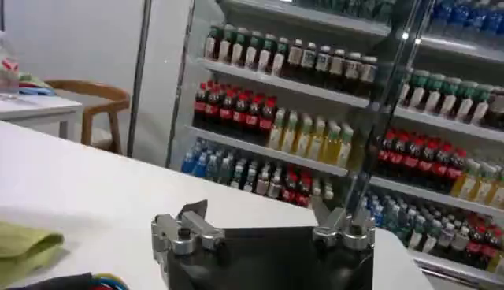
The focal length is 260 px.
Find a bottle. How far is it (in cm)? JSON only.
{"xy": [254, 47], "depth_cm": 130.1}
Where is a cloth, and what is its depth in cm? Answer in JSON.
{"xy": [30, 245], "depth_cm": 34.8}
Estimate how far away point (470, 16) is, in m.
1.150
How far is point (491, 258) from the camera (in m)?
1.371
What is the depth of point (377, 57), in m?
1.289
